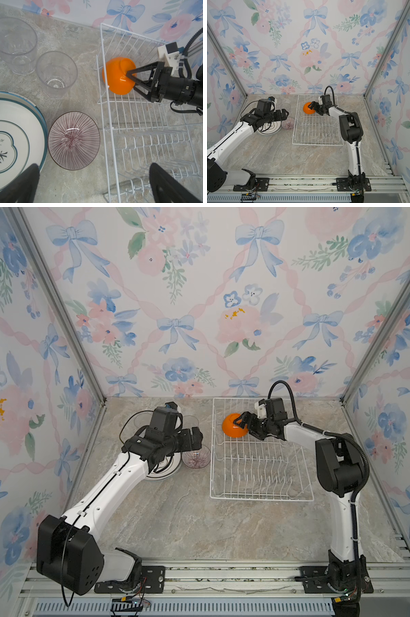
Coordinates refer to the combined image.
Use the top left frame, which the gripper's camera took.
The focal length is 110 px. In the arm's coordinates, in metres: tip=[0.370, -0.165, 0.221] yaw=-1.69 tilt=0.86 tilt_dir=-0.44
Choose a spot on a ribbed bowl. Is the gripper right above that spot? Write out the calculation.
Ribbed bowl: at (73, 140)
Where the gripper would land: (64, 155)
Offset right in the picture: about 0.022 m
Offset up in the picture: about 0.032 m
Picture right, in the arm's axes = (cos(yaw), sin(yaw)) = (cos(-1.69), sin(-1.69)) = (-0.119, -0.993)
Picture up, in the arm's axes = (-sin(yaw), cos(yaw)) = (0.993, -0.119)
Move = offset right * picture right + offset up * picture up = 0.022 * (-0.119, -0.993) + 0.032 * (0.993, -0.119) = (0.029, -0.026) m
Target = tip + move = (0.370, -0.165) + (0.029, -0.026) = (0.399, -0.191) m
Distance to move = sqrt(0.029^2 + (-0.026)^2) = 0.039 m
Lined up (within 0.02 m)? 0.039 >= 0.02, so no
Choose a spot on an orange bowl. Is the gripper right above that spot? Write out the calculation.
Orange bowl: at (115, 79)
Where the gripper would land: (64, 155)
Offset right in the picture: about 0.118 m
Offset up in the picture: about 0.182 m
Picture right, in the arm's axes = (cos(yaw), sin(yaw)) = (cos(-1.69), sin(-1.69)) = (-0.119, -0.993)
Picture up, in the arm's axes = (-sin(yaw), cos(yaw)) = (0.993, -0.119)
Move = offset right * picture right + offset up * picture up = 0.118 * (-0.119, -0.993) + 0.182 * (0.993, -0.119) = (0.167, -0.139) m
Target = tip + move = (0.370, -0.165) + (0.167, -0.139) = (0.537, -0.304) m
Distance to move = sqrt(0.167^2 + (-0.139)^2) = 0.217 m
Lined up (within 0.02 m)? 0.217 >= 0.02, so no
